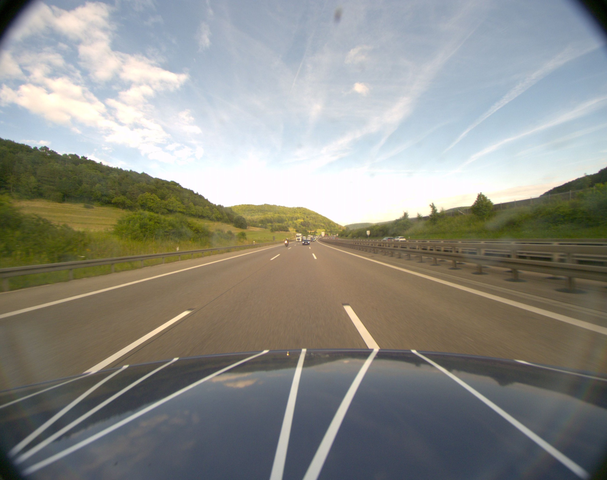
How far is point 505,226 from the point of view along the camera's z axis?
37.0 m

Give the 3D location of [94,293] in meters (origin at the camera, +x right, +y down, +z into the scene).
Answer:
(-7.05, 1.70, 7.15)

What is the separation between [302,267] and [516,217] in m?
45.5

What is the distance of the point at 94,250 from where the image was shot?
51.1ft

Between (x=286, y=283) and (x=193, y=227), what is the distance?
97.8ft

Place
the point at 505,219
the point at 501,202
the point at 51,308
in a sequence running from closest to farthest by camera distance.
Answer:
1. the point at 51,308
2. the point at 505,219
3. the point at 501,202

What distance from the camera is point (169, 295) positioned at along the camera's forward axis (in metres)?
6.64

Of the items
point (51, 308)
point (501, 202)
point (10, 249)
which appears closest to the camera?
point (51, 308)

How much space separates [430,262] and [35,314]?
603 inches

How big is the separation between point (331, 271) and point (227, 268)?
251 inches

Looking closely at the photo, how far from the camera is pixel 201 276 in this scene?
10.0 m

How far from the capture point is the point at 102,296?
6664 millimetres

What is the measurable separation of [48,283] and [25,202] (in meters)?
11.0

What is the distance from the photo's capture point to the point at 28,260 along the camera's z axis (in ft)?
37.4

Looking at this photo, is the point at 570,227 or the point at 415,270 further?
the point at 570,227

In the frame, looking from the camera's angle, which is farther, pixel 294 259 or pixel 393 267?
pixel 294 259

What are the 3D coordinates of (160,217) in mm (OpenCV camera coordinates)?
(-16701, -2861, 24599)

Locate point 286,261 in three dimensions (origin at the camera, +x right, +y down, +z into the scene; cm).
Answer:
(-136, 143, 1608)

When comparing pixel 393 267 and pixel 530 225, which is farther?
pixel 530 225

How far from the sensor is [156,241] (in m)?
23.1

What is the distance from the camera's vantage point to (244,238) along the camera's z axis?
56298mm

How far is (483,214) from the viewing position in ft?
142

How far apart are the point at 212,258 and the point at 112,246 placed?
7.51 m
